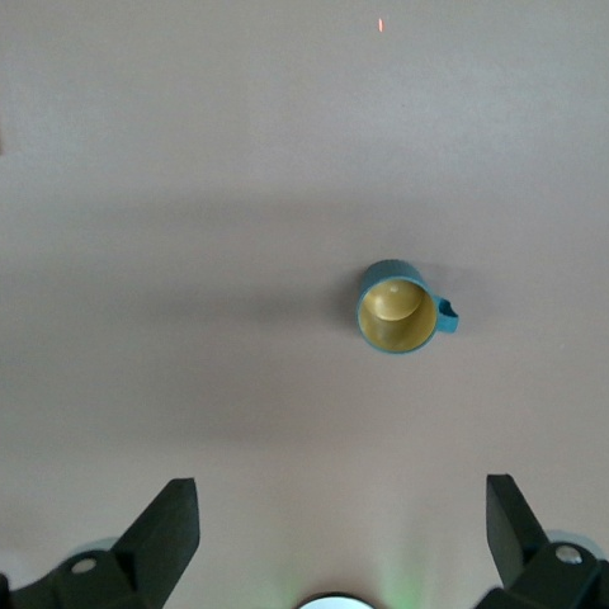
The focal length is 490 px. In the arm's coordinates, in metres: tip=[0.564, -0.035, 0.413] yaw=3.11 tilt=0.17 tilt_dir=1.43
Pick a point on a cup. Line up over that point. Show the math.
Cup: at (397, 308)
Spot straight below the gripper: (368, 257)
Gap right in the image ≈ 0.034 m
Gap up in the image ≈ -0.060 m
Image right, in the arm's axes = (cos(yaw), sin(yaw)) = (cos(3.11), sin(3.11)) = (-1.000, 0.032)
Image up, in the arm's axes = (-sin(yaw), cos(yaw)) = (-0.032, -1.000)
Move = gap right × image right + gap up × image up = 0.034 × (-1.000, 0.032) + (-0.060) × (-0.032, -1.000) = (-0.032, 0.061) m
Target = tip + move = (0.564, -0.035) + (-0.032, 0.061) = (0.532, 0.026) m
Distance to move = √((-0.032)² + 0.061²) = 0.069 m
Lined up before the move (within 0.02 m)? 0.069 ≥ 0.02, so no
